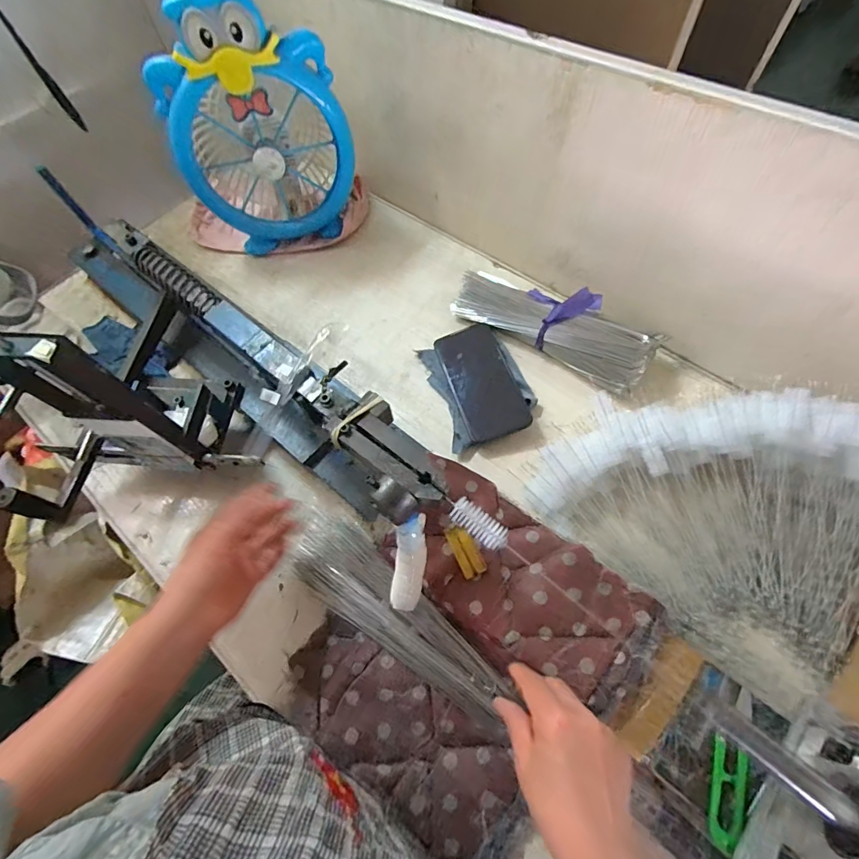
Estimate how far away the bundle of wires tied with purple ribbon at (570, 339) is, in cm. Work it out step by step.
Edge pixels: (460, 291), (645, 370)
Physical size ~ 25.6 cm
Apparent size = sqrt((645 - 460)**2 + (370 - 291)**2) = 201 px
Focal length ~ 430 px
Depth = focal length * physical size / apparent size = 430 * 25.6 / 201 = 54.8 cm
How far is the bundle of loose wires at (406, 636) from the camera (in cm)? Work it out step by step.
Edge pixels: (299, 515), (499, 721)
Physical size ~ 29.2 cm
Apparent size = sqrt((499 - 299)**2 + (721 - 515)**2) = 287 px
Depth = focal length * physical size / apparent size = 430 * 29.2 / 287 = 43.7 cm
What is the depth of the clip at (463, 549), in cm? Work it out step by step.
Edge pixels: (451, 525), (477, 578)
Physical size ~ 5.6 cm
Apparent size = sqrt((477 - 451)**2 + (578 - 525)**2) = 59 px
Depth = focal length * physical size / apparent size = 430 * 5.6 / 59 = 40.8 cm
